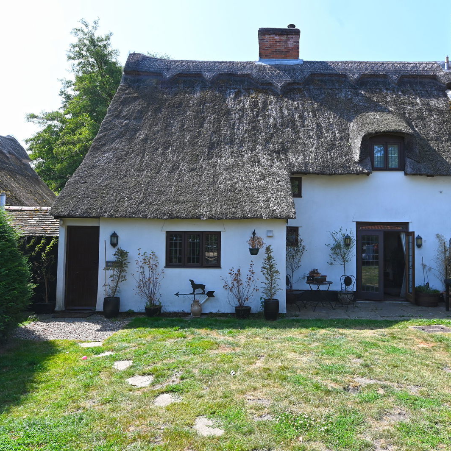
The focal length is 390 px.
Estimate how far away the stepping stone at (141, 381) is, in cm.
519.9
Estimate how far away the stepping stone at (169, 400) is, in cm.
459.0
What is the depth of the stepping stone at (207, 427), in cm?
390.6
